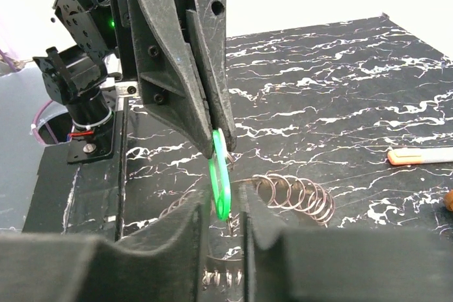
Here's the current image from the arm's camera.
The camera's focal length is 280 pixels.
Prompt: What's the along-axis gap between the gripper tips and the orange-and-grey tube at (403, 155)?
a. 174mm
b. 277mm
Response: a

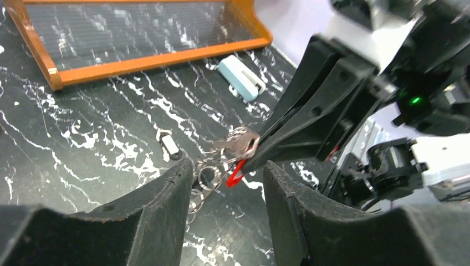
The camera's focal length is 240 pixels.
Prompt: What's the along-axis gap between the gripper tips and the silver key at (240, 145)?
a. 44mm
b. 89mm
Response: a

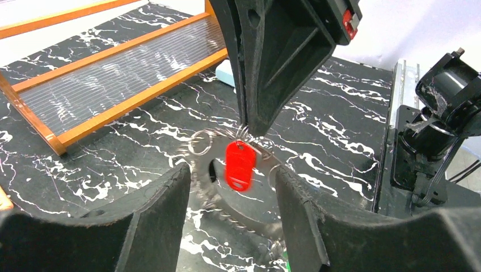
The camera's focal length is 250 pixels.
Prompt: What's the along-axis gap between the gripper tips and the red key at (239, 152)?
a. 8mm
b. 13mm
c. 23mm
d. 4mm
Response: c

